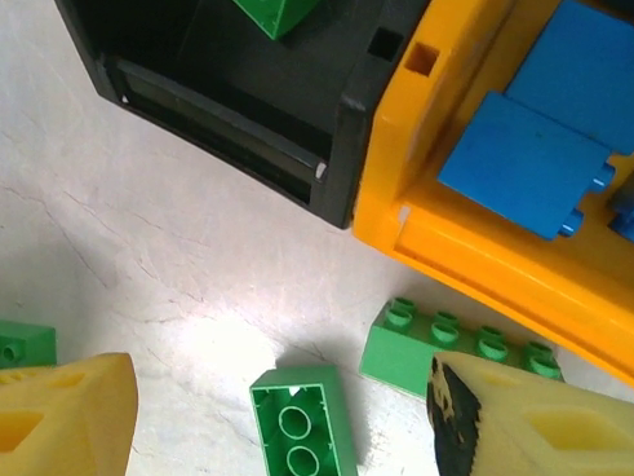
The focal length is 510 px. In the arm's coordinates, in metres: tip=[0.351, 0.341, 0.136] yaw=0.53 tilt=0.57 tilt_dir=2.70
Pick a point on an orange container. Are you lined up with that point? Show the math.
Orange container: pixel (590, 290)
Going straight down, the gripper lands at: (379, 275)
Gap right in the image ≈ 0.065 m
Gap up in the image ≈ 0.007 m (measured parallel to the ground, though from here the point appears below the landing spot)
Image right, in the arm's axes = (cos(yaw), sin(yaw)) = (cos(0.53), sin(0.53)) = (0.863, 0.506)
Image up, in the arm's axes = (-sin(yaw), cos(yaw)) = (-0.506, 0.863)
Move = gap right * image right + gap up * image up = 0.065 * (0.863, 0.506) + 0.007 * (-0.506, 0.863) = (0.053, 0.039) m
Target = tip + move = (0.351, 0.341) + (0.053, 0.039) = (0.404, 0.380) m
Length of the move = sqrt(0.053^2 + 0.039^2) = 0.066 m
Lined up (within 0.02 m)? 0.066 >= 0.02, so no
